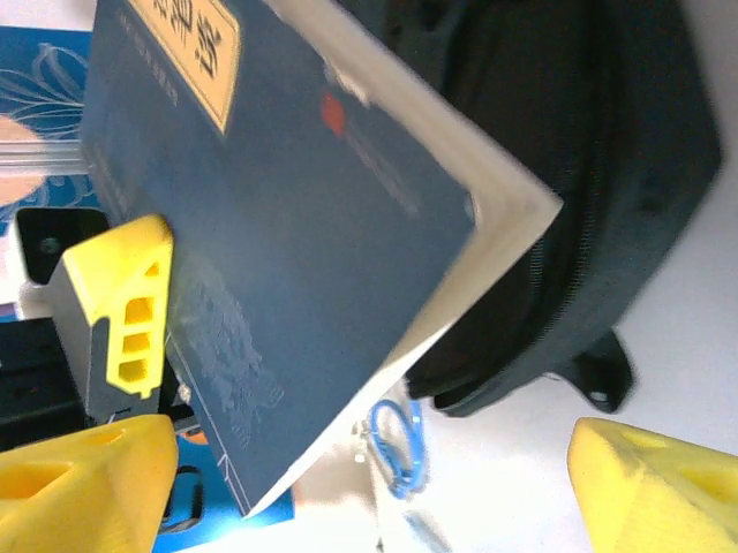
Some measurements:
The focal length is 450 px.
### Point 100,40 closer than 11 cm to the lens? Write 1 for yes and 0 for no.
0

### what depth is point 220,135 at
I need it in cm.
About 11.6 cm.

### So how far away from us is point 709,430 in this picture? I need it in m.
About 0.206 m.

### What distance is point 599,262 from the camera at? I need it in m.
About 0.183 m.

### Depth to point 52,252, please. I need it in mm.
About 210 mm.

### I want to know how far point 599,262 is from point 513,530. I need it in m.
About 0.284 m.

